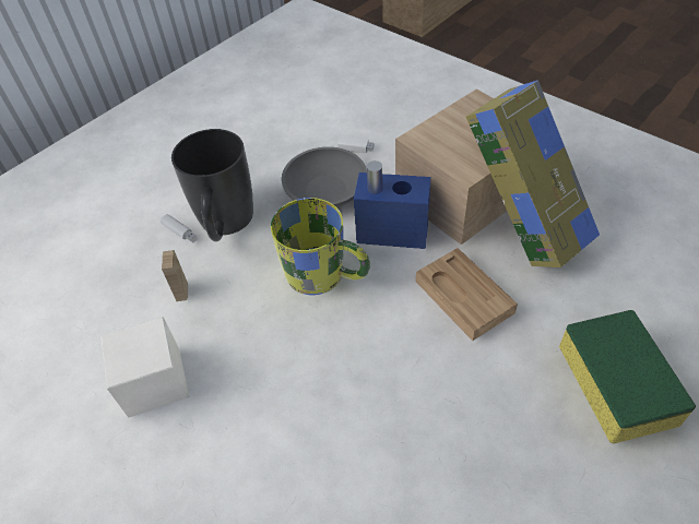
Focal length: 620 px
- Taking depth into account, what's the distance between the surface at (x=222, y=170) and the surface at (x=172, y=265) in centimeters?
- approx. 11 centimeters
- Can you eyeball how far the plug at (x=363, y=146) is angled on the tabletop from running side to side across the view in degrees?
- approx. 15°
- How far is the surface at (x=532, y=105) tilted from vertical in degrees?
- approx. 39°
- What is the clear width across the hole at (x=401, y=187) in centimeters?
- approx. 2 centimeters
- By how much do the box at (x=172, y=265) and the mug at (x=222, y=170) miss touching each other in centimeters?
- approx. 4 centimeters
